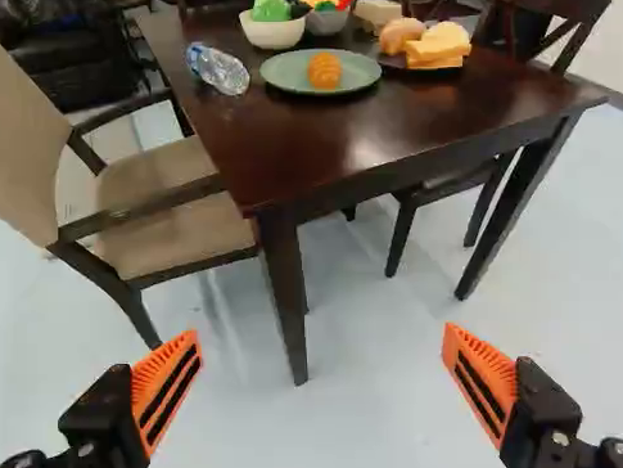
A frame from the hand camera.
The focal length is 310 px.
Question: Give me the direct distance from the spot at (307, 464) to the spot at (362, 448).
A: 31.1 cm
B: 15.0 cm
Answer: B

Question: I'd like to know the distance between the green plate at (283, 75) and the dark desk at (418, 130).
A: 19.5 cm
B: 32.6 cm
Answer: B

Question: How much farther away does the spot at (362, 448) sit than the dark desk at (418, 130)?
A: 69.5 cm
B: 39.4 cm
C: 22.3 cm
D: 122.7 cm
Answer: C

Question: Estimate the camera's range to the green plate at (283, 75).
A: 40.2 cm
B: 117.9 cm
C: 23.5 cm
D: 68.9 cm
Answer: D

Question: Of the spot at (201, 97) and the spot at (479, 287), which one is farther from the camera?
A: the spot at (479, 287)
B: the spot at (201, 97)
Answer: A

